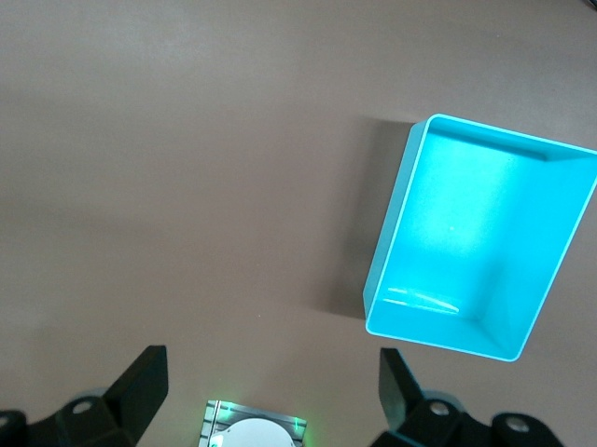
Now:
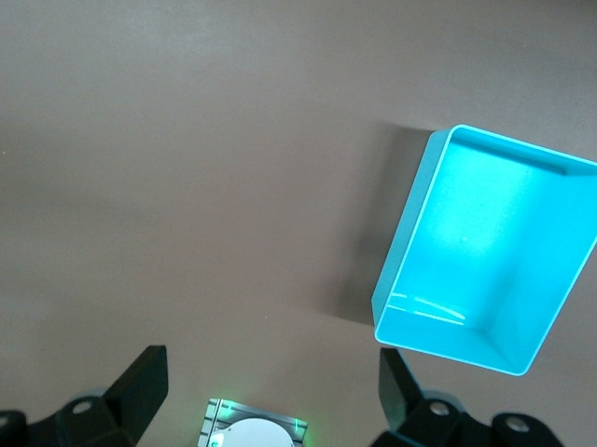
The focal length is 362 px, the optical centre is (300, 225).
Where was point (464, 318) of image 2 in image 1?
[455, 308]
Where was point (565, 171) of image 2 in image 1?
[547, 157]
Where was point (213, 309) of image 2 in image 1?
[206, 310]
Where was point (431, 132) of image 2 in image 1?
[412, 125]
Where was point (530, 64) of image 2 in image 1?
[505, 54]
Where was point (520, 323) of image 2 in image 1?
[511, 310]
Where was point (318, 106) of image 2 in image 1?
[300, 104]
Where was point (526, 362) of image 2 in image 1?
[518, 348]
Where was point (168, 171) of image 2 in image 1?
[156, 175]
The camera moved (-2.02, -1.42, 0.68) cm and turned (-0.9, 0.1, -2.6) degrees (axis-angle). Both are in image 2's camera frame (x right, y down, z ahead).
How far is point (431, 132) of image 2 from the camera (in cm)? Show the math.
In image 1: (412, 125)
Lens distortion: small
Without the rotation = (412, 125) rotated by (0.9, -0.1, 2.6) degrees = (416, 124)
Parallax in x = 416 − 431 = -15 px
Pixels from centre = 416 − 300 = 116 px
Depth = (focal length × move right − pixels from centre × move ahead) / parallax = (362 × (-2.02) − 116 × 0.68) / (-15) = (-731.24 − 78.88) / (-15) = -810.12 / (-15) = 54.0 cm
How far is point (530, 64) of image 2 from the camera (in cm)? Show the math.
In image 1: (505, 54)
Lens distortion: small
Without the rotation = (505, 54) rotated by (0.9, -0.1, 2.6) degrees = (513, 57)
Parallax in x = 513 − 530 = -17 px
Pixels from centre = 513 − 300 = 213 px
Depth = (focal length × move right − pixels from centre × move ahead) / parallax = (362 × (-2.02) − 213 × 0.68) / (-17) = (-731.24 − 144.84) / (-17) = -876.08 / (-17) = 51.5 cm
